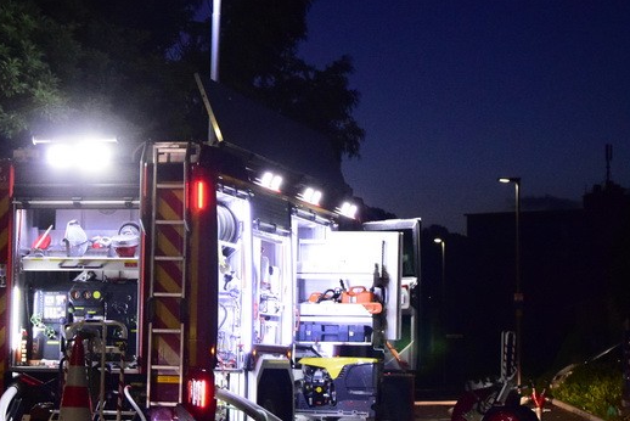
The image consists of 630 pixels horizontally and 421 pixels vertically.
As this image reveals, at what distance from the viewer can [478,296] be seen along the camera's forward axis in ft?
241

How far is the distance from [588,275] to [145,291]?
213ft

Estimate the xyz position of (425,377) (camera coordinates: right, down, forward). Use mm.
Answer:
(3772, 5739, 46771)

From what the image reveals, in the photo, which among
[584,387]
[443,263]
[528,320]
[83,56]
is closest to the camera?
[443,263]

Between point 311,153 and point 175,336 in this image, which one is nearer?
point 175,336

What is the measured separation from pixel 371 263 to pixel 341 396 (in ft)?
5.26

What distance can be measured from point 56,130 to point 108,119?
1.94 meters

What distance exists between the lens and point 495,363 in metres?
64.0

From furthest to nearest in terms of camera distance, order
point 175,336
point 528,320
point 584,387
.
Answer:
1. point 528,320
2. point 584,387
3. point 175,336

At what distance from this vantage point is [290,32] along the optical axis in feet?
137

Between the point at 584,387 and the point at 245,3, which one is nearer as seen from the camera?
the point at 584,387

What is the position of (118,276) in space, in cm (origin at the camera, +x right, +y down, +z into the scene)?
(-171, 58, 1178)

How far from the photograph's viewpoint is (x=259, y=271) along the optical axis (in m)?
13.9

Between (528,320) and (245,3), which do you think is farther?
(528,320)

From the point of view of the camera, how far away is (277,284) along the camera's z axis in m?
14.6

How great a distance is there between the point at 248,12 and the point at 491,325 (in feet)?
117

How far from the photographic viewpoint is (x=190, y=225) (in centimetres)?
1138

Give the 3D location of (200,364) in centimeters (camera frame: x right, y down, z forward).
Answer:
(-96, 129, 1132)

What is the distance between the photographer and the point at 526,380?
44.2 meters

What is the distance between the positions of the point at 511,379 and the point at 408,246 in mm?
1980

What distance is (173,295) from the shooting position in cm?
1132

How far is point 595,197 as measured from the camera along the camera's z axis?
75995 millimetres

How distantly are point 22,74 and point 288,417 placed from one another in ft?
33.3
